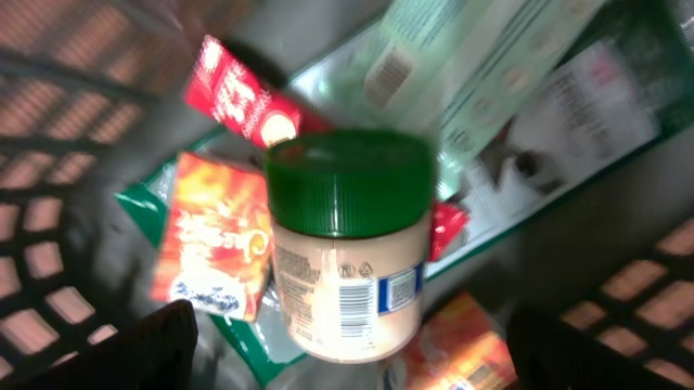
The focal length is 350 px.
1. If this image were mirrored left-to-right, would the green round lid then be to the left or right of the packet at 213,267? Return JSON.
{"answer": "left"}
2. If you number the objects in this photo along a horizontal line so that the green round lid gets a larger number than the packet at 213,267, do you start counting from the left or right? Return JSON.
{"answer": "left"}
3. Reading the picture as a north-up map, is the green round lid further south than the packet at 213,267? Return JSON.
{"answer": "no"}
